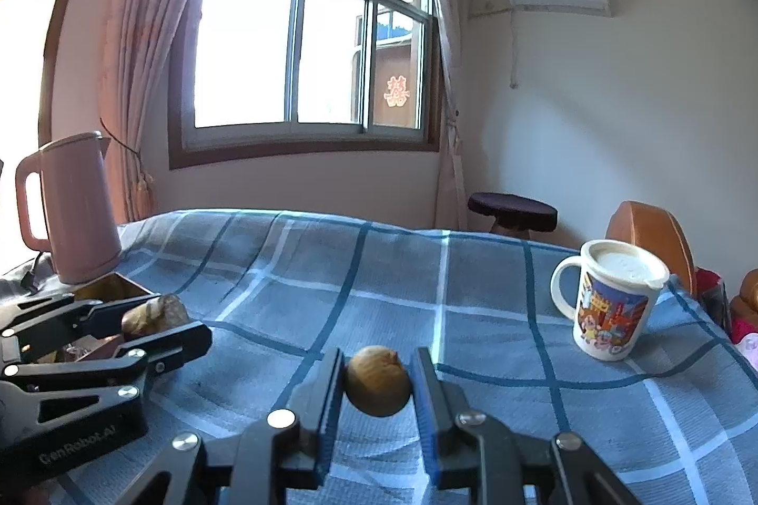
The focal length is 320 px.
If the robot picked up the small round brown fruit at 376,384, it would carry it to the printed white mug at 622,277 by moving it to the right in the frame.
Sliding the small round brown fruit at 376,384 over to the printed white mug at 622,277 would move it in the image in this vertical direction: up.
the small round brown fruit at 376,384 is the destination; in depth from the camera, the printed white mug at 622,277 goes closer
